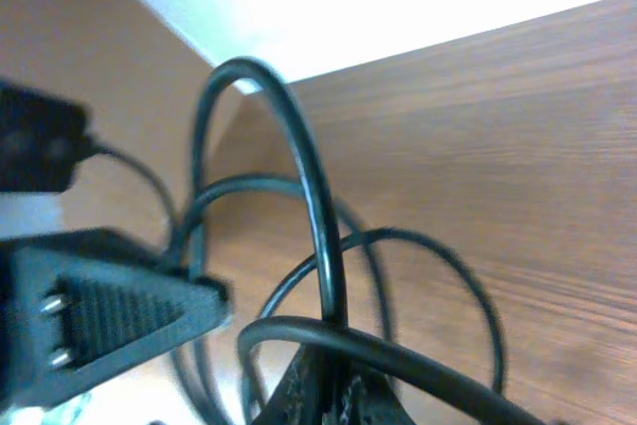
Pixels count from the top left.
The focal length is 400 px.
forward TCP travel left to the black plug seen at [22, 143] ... 82 millimeters
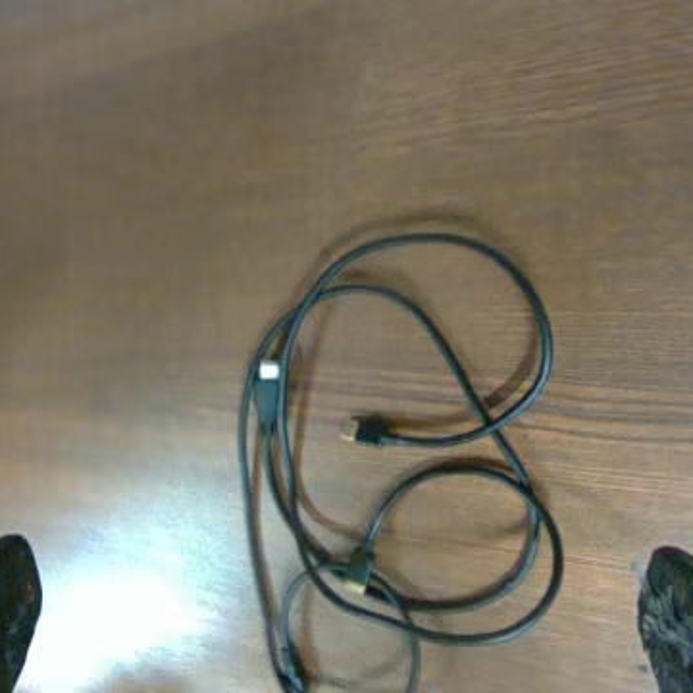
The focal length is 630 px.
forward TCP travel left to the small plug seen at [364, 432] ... 271 millimeters
